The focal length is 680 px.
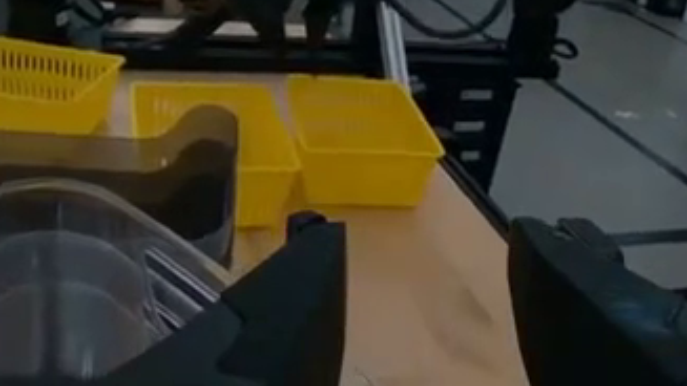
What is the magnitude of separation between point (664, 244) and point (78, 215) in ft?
7.616

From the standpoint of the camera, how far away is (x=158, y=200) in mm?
418

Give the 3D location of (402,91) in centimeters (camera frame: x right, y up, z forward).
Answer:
(5.5, 9.6, 62.9)

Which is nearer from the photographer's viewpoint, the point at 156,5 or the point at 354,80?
the point at 354,80

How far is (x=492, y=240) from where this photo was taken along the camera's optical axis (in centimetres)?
55.2

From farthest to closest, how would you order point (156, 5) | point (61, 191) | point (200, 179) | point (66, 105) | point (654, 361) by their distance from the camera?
1. point (156, 5)
2. point (66, 105)
3. point (200, 179)
4. point (61, 191)
5. point (654, 361)

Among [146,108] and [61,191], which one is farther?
[146,108]

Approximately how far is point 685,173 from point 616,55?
1.477 m

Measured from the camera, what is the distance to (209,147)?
0.400m

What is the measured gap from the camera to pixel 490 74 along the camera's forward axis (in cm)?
89.3

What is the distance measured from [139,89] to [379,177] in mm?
217

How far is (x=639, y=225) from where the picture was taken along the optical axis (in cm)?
233.6

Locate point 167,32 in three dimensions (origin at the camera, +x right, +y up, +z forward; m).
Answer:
(-0.201, 0.184, 0.774)

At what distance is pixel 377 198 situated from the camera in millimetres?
565

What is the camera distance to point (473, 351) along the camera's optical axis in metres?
0.435

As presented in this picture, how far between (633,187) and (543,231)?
271.9 cm

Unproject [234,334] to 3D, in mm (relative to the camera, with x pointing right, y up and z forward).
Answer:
(-11, -14, 69)

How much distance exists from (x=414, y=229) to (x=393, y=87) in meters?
0.163

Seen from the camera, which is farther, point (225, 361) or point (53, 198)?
point (53, 198)

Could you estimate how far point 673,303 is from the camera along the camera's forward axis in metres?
0.074

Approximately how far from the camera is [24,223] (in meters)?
0.263

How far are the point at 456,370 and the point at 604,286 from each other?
1.171ft

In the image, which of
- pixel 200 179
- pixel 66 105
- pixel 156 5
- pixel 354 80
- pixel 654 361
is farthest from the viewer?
pixel 156 5
